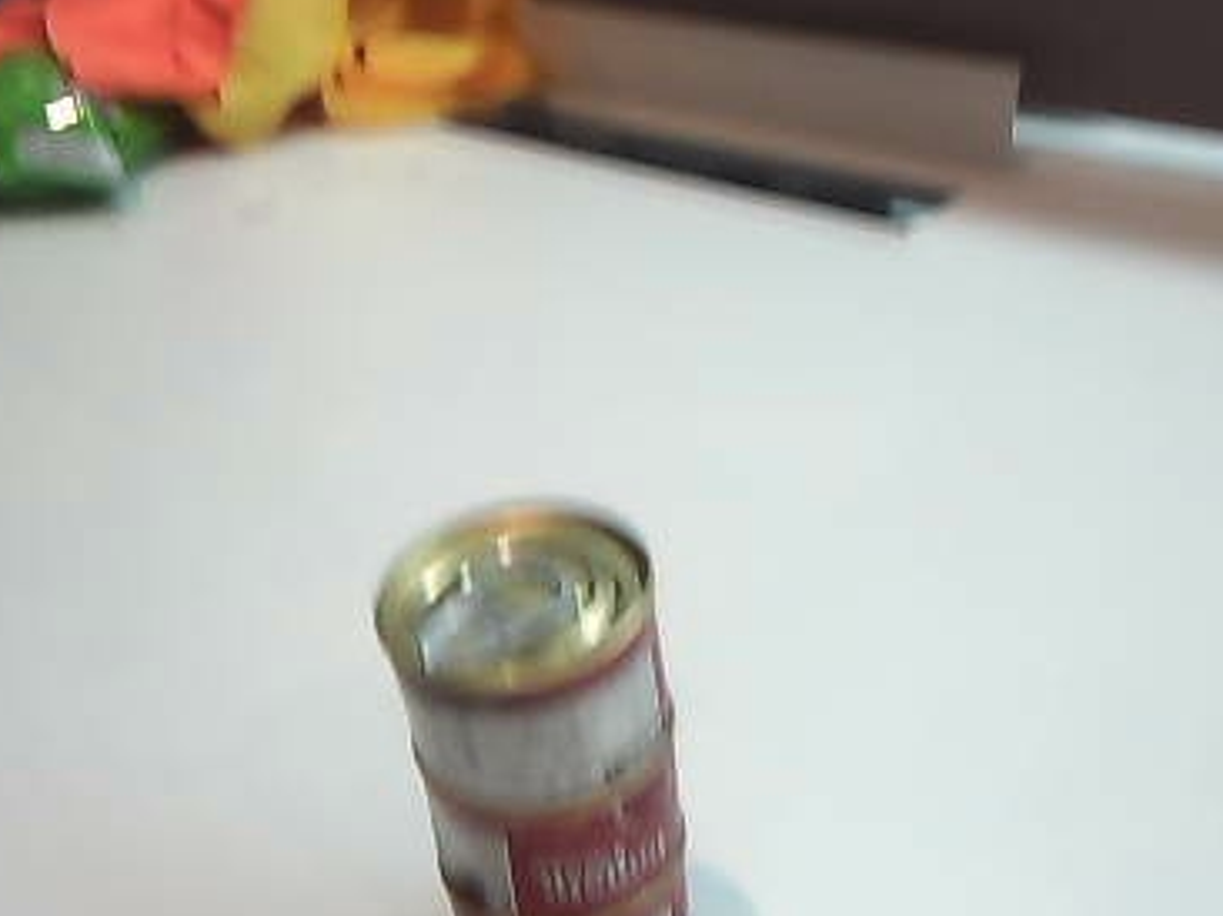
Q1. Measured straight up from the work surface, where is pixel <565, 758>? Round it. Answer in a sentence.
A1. Pixel <565, 758> is 8 cm above the work surface.

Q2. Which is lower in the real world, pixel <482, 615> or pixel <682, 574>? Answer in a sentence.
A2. Of pixel <482, 615> and pixel <682, 574>, pixel <682, 574> is lower.

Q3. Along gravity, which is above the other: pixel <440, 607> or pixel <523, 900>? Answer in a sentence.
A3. The one that's higher is pixel <440, 607>.

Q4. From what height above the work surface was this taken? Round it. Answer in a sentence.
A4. The camera is 27 cm above the work surface.

